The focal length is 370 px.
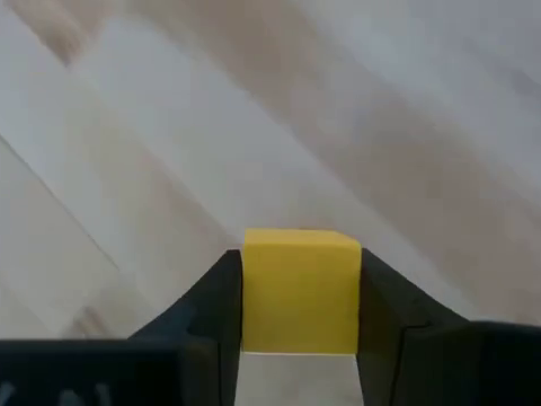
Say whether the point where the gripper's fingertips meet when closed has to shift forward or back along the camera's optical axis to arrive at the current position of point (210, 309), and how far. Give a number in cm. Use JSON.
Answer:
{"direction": "back", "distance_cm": 4.2}

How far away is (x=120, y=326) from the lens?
0.149m

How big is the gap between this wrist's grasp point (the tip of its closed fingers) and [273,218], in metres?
0.035

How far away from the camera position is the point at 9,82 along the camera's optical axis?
6.16 inches

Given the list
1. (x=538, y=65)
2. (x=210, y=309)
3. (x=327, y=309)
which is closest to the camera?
(x=210, y=309)

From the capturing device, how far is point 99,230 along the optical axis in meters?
0.150

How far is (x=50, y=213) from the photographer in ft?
0.503

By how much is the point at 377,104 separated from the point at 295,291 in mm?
83

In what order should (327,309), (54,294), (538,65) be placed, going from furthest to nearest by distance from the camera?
(54,294) → (538,65) → (327,309)

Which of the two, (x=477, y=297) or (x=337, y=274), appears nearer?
(x=337, y=274)

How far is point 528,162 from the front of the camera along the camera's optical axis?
131 millimetres

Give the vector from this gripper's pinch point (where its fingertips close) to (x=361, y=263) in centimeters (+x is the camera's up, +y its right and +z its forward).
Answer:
(0.5, 1.9, -1.8)

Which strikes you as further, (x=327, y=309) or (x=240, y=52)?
(x=240, y=52)

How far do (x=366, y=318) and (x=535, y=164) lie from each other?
0.325ft

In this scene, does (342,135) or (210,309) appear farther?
(342,135)

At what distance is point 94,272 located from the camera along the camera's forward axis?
0.151m

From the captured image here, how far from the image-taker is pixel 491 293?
132 millimetres

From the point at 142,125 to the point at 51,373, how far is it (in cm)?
12.9

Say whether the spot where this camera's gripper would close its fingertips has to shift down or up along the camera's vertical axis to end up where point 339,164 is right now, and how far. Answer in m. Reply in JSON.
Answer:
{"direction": "up", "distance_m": 0.034}

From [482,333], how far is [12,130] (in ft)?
0.612

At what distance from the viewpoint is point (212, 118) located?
145mm

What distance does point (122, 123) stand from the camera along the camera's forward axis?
15.0 cm

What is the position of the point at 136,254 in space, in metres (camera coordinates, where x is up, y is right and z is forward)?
(-0.021, -0.056, 0.148)

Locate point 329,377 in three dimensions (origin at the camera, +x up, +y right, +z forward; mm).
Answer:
(-66, 22, 138)

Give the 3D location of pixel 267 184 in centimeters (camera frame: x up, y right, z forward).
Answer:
(0.7, -0.1, 14.2)

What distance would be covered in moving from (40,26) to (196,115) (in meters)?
0.085

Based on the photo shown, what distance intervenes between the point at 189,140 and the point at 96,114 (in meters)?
0.044
